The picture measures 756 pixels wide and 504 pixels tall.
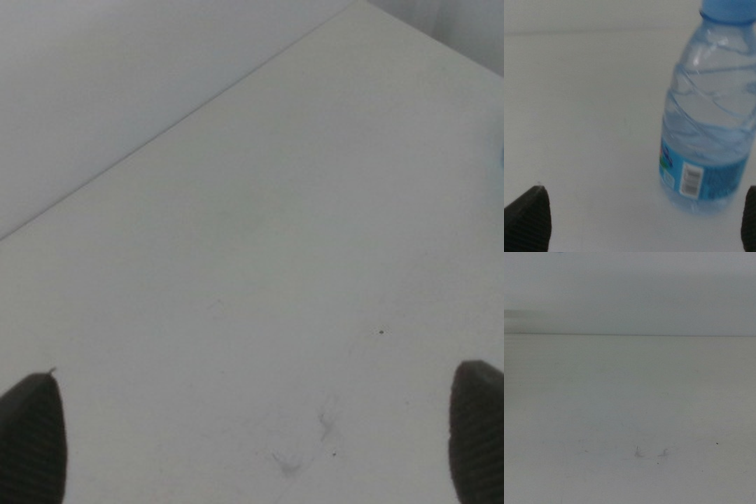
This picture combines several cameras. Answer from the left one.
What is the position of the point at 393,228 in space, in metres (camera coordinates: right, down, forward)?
(0.146, -0.024, 0.656)

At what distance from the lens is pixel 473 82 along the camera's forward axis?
2.539 ft

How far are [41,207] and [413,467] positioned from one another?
45.0 cm

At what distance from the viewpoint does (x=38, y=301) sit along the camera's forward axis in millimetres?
627

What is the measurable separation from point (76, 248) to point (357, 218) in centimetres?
29.7

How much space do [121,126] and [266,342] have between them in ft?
0.946

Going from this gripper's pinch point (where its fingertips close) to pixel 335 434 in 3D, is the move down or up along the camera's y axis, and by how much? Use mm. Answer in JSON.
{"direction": "down", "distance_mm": 124}

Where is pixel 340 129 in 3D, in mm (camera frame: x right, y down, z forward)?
(103, -142, 739)

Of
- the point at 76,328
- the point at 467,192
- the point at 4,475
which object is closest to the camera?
the point at 4,475

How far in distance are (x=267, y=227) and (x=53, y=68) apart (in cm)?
26.0

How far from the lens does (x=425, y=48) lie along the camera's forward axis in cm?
81.3

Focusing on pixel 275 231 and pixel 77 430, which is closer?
pixel 77 430

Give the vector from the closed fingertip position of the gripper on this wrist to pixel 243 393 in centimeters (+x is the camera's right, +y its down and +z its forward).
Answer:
(-0.9, 9.4, 44.5)

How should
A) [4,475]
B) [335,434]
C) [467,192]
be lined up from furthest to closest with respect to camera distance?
[467,192], [335,434], [4,475]

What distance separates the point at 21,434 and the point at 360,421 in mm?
481

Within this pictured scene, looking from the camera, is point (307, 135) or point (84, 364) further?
point (307, 135)

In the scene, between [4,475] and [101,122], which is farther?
[101,122]

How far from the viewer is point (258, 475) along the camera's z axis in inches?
20.63

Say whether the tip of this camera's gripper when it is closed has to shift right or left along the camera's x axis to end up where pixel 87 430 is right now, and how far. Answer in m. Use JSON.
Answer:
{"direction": "left", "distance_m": 0.144}

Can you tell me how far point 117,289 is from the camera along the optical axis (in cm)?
63.2

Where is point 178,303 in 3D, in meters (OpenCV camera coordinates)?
(-0.072, 0.050, 0.621)

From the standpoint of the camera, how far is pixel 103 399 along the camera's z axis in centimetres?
56.6

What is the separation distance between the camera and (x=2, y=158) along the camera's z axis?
0.595 meters

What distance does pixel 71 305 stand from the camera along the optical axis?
623 millimetres

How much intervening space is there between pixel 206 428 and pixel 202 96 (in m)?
0.401

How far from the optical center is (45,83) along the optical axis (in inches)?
22.83

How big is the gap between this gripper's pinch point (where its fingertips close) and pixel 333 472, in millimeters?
435
